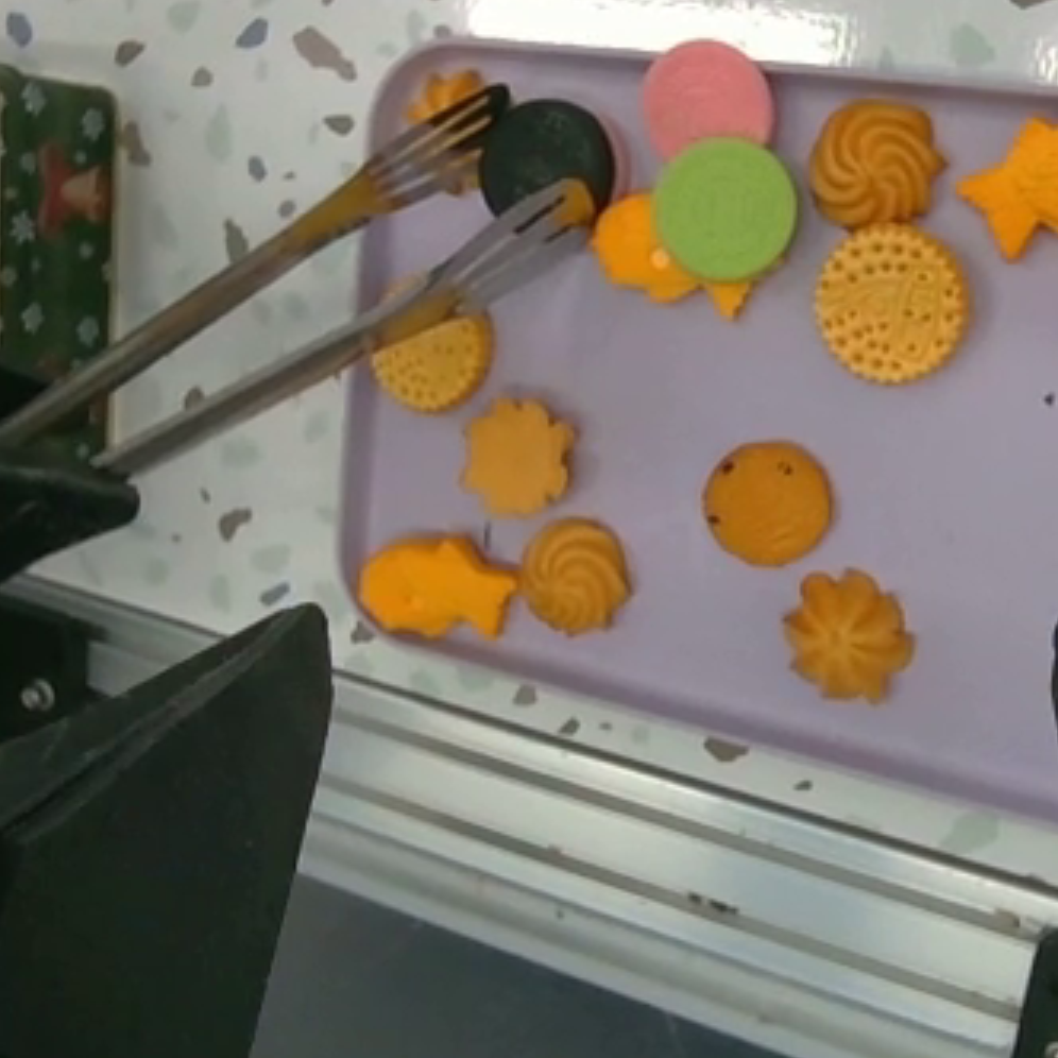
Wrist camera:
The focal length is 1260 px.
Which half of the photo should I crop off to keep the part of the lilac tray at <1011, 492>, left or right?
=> Left
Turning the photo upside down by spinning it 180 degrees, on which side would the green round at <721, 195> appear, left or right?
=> Left
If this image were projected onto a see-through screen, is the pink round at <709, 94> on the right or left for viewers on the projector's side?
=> Right
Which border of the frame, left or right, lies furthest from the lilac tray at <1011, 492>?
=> Left
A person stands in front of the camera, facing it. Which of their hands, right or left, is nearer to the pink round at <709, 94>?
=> Left
